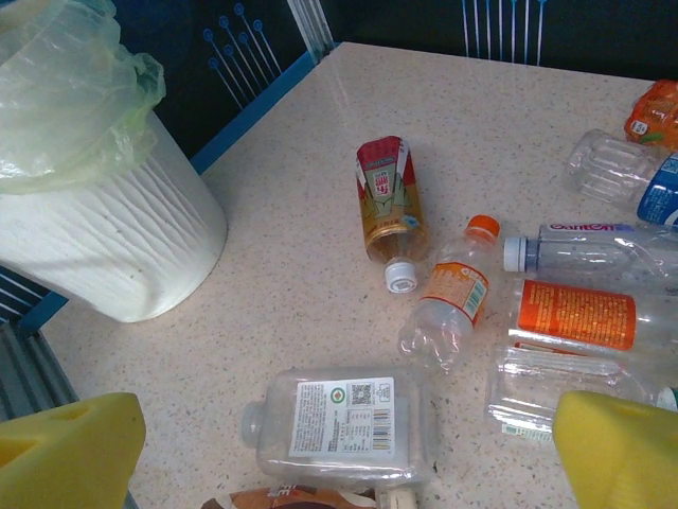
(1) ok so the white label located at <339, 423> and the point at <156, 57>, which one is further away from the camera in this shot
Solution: The point at <156, 57>.
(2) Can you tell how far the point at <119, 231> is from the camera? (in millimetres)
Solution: ~420 mm.
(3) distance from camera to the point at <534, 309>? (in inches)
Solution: ~12.2 in.
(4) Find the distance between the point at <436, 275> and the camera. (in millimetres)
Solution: ~366 mm.
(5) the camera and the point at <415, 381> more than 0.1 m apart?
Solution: Yes.
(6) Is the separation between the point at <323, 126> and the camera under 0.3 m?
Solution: No.
